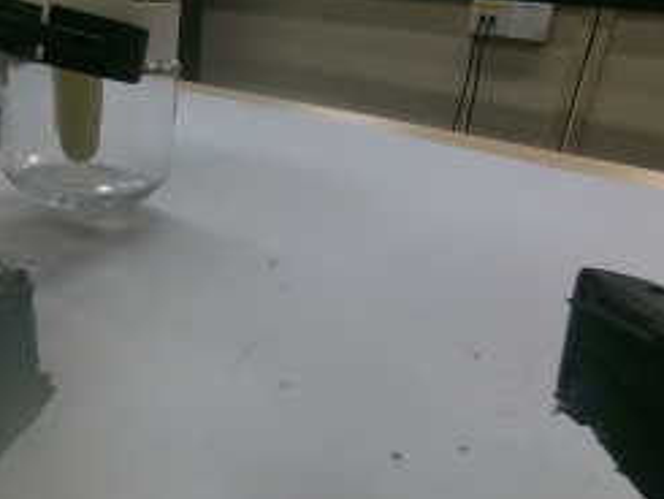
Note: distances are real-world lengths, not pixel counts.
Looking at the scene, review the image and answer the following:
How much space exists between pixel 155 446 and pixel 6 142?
165mm

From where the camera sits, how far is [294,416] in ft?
0.653

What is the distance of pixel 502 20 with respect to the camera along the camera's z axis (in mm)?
1396

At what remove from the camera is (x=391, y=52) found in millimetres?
1525

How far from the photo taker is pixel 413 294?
0.272 meters

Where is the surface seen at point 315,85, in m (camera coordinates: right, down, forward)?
(-0.050, -0.452, 1.640)

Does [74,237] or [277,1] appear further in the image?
[277,1]

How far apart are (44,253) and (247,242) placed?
0.336 feet

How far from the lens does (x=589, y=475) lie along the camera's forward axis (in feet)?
0.625

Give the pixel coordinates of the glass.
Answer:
[82,120]

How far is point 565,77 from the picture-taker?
4.657 feet

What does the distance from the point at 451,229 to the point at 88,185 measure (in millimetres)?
192

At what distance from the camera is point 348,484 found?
17.7cm

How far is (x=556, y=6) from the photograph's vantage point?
1.360 metres

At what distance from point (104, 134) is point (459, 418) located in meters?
0.187

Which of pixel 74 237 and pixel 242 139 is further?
pixel 242 139

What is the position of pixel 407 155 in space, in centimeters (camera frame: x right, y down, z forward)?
(5.2, -6.6, 43.0)

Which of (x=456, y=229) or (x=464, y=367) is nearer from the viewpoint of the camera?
(x=464, y=367)
